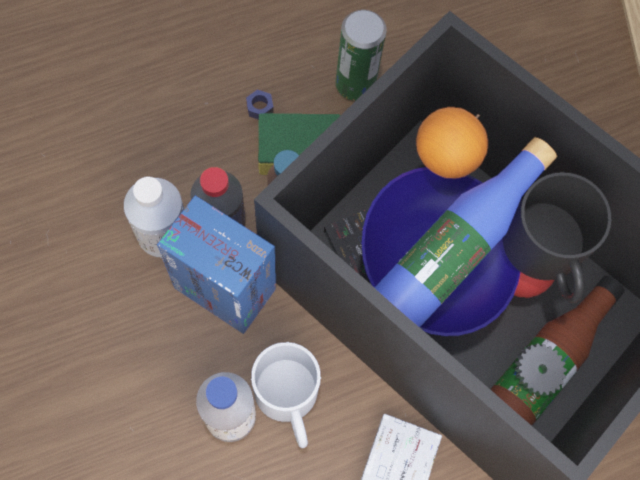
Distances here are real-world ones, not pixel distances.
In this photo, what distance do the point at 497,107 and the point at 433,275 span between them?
23.7 centimetres

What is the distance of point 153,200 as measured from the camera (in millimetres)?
944

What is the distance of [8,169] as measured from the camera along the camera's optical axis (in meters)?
1.09

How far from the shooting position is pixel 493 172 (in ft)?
3.60

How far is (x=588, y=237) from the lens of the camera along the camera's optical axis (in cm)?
94.7

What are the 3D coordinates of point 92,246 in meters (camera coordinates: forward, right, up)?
(1.064, -0.275, -0.008)

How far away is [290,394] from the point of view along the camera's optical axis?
3.310 ft

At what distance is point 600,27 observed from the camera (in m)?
1.20

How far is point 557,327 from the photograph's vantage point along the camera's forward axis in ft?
3.26

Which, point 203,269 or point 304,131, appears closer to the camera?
point 203,269

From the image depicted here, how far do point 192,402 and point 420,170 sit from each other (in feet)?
1.21

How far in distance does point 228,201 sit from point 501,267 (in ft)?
1.03

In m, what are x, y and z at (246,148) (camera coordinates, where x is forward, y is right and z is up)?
(1.116, -0.093, 0.116)

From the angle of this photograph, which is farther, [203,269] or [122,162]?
[122,162]

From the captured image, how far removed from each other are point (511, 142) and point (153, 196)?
1.352 ft

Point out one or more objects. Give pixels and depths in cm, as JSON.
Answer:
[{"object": "mug", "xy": [286, 385], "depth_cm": 101.2}, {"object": "box", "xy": [219, 263], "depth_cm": 89.6}]

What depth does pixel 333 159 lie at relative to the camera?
0.93 metres

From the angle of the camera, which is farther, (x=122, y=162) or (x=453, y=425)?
(x=122, y=162)
